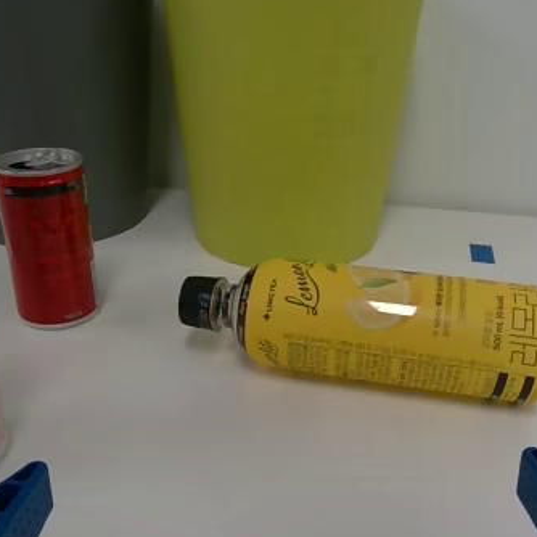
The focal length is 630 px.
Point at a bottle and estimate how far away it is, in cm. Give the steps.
Pixel: (407, 330)
Endpoints: (361, 380), (375, 268)
Apparent size = √((375 − 361)² + (380 − 268)²) = 113 px
Real size ≈ 6.1 cm
Depth = focal length × real size ÷ apparent size = 630 × 6.1 ÷ 113 = 34.0 cm
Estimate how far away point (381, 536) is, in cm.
26.5
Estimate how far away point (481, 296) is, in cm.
32.7
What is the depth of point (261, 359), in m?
0.35
